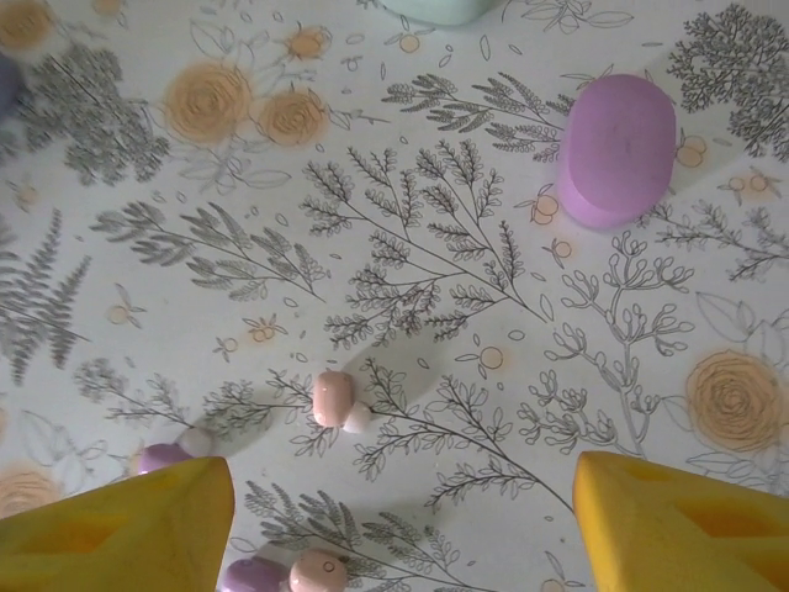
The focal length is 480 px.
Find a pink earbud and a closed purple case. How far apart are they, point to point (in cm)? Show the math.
Pink earbud: pixel (329, 397), depth ≈ 18.4 cm
Closed purple case: pixel (617, 148), depth ≈ 18.1 cm
Gap in the image plane ≈ 14.4 cm
Depth gap = 18.4 - 18.1 = 0.3 cm
Distance = √(gap in the image plane² + depth gap²) = √(14.4² + 0.3²) = 14.4 cm
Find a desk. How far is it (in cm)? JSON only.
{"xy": [407, 210], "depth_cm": 20.9}
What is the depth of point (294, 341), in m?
0.20
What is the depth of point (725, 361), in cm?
19.1
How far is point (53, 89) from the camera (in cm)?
22.8
